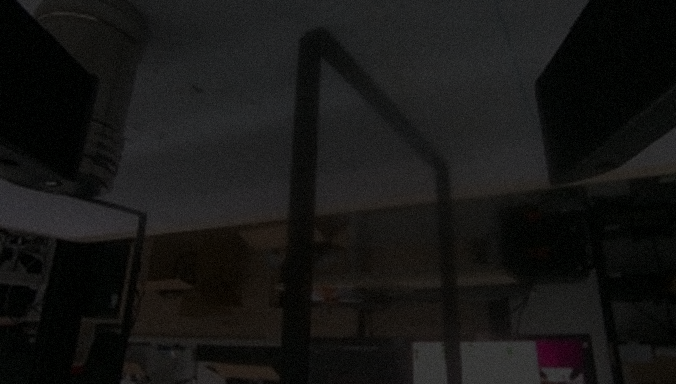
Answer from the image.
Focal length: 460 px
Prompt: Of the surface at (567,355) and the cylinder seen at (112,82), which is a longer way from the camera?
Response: the surface at (567,355)

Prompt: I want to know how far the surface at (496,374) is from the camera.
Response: 4.9 ft

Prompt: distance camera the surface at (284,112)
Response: 0.9 ft

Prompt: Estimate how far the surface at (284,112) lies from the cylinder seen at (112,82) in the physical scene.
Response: 0.4 ft

